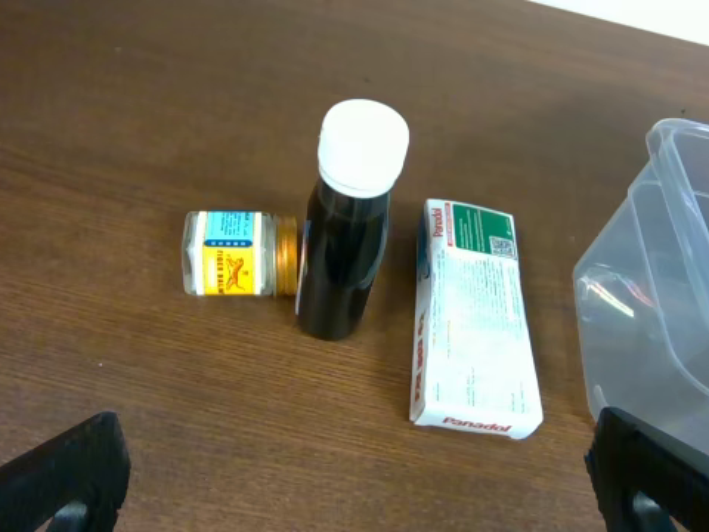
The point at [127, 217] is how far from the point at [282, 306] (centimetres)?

Roughly 10.0cm in a straight line.

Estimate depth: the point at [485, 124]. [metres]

Estimated at 0.371m.

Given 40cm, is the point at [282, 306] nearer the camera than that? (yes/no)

yes

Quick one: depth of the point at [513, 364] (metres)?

0.212m, roughly.

